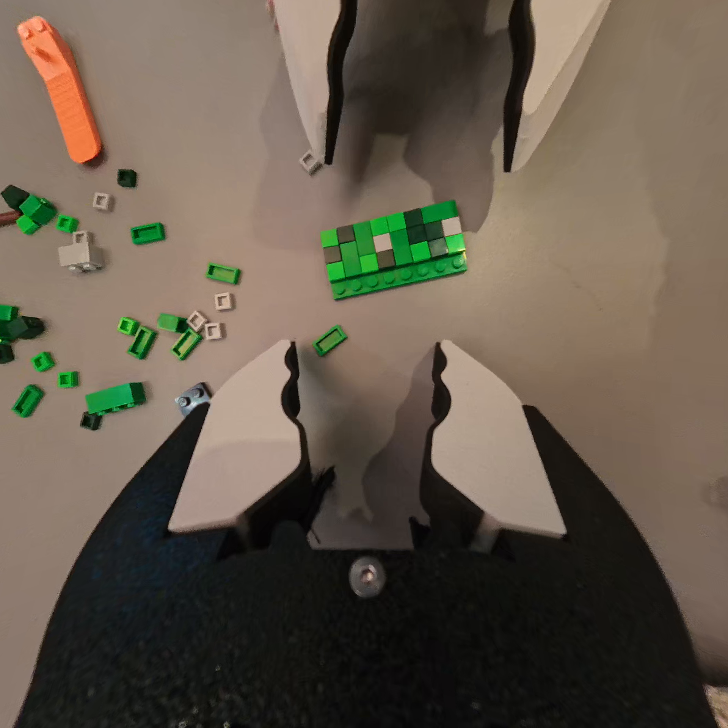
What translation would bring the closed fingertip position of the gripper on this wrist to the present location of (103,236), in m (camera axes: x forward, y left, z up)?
(0.017, 0.138, 0.058)

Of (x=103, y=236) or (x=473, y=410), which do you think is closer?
(x=473, y=410)

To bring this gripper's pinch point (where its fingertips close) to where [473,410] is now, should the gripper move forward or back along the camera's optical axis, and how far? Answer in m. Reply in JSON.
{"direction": "back", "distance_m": 0.055}

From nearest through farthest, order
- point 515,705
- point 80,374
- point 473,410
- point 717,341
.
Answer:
point 515,705 → point 473,410 → point 717,341 → point 80,374

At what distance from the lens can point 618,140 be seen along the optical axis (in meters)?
0.140

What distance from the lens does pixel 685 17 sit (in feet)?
0.454

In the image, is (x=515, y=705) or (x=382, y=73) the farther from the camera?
(x=382, y=73)

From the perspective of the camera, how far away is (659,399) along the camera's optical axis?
0.137 m

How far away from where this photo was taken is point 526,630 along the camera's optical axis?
44 mm

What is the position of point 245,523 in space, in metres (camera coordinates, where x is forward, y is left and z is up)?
(0.062, 0.024, -0.032)

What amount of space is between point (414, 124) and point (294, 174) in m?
0.063

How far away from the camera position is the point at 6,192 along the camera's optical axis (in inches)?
6.15

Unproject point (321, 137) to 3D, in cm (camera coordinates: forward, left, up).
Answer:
(11.9, 1.7, 8.8)

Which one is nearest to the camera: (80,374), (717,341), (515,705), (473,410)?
(515,705)

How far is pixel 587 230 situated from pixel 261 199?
6.18 inches

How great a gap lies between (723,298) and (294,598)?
0.203m

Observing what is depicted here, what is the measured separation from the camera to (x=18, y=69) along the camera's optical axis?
16.6 centimetres

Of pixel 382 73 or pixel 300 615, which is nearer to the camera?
pixel 300 615

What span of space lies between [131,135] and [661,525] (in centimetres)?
32.0

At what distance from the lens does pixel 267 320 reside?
153mm

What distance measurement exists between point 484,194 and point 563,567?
0.490 feet

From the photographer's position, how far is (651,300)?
0.453 ft

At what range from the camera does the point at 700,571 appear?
0.134 m

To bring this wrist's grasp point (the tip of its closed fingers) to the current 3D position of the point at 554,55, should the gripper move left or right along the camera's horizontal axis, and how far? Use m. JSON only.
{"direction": "right", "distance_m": 0.056}

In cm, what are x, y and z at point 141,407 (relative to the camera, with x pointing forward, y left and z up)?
(15.7, 11.4, -2.2)

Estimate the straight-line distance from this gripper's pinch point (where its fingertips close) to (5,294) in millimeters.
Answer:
197

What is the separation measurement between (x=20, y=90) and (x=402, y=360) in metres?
0.253
